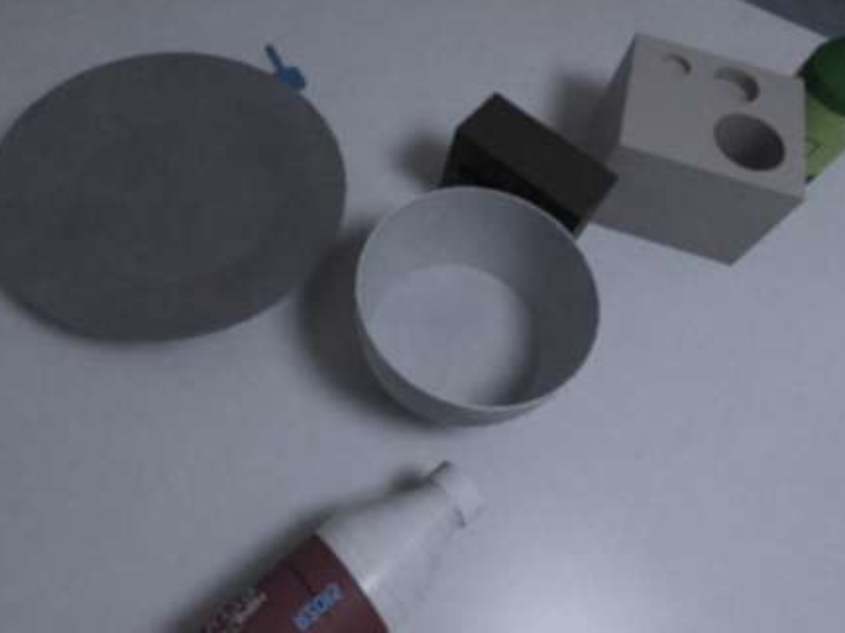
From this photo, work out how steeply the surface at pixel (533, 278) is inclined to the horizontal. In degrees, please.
75 deg

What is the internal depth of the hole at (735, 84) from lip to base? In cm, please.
1.1 cm

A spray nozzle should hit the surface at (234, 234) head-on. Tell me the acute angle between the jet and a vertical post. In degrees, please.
0 deg

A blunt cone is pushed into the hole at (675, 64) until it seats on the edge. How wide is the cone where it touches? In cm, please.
1.9 cm

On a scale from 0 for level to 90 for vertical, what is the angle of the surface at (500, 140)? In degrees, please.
0 deg

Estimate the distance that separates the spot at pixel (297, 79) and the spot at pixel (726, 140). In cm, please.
29.0 cm

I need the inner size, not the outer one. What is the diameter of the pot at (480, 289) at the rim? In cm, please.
12.4 cm

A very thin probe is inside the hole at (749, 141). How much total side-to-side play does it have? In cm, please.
4.4 cm

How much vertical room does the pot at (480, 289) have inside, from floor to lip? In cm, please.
6.4 cm

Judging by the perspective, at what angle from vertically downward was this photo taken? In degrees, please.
27 deg

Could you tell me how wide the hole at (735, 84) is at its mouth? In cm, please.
3.0 cm

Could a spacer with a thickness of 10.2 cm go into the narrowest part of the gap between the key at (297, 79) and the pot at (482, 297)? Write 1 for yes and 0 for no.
1

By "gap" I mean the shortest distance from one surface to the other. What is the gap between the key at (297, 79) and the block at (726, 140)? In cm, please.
20.4 cm

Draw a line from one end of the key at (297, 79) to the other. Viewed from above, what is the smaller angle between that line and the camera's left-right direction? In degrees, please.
61 deg

